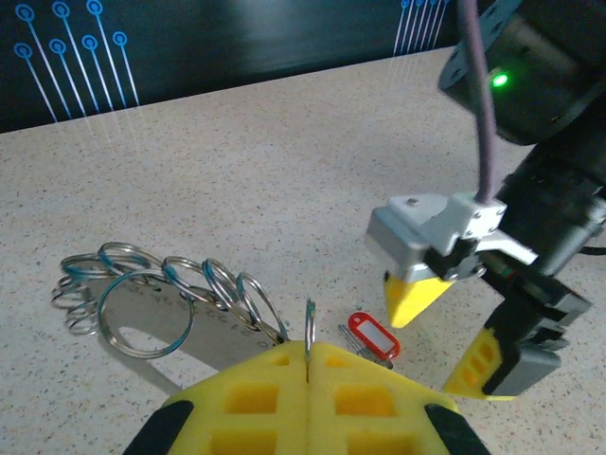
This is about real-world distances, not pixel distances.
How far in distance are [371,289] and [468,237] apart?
6.88 inches

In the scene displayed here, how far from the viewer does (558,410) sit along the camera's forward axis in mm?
272

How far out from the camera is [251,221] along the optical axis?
387 millimetres

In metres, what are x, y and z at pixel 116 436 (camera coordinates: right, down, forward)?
(-0.124, 0.139, 0.243)

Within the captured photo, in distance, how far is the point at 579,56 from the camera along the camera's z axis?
16.6 centimetres

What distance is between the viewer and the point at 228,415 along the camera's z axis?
6.0cm

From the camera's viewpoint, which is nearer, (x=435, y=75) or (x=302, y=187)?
(x=302, y=187)

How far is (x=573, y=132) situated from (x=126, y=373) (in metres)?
0.329

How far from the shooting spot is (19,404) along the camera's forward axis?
253mm

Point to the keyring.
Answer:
(156, 295)

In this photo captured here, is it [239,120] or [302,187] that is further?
[239,120]

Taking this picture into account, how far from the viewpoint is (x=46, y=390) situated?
0.260 metres

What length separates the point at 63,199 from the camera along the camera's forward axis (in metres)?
0.392

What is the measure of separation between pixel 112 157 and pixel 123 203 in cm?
8.8

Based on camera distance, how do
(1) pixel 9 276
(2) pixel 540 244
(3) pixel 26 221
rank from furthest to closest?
1. (3) pixel 26 221
2. (1) pixel 9 276
3. (2) pixel 540 244

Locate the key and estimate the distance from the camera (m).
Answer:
(372, 336), 0.301 m

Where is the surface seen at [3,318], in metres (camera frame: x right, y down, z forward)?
(-0.242, 0.074, 0.295)

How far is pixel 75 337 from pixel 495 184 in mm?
474

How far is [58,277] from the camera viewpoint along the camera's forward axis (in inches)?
12.79
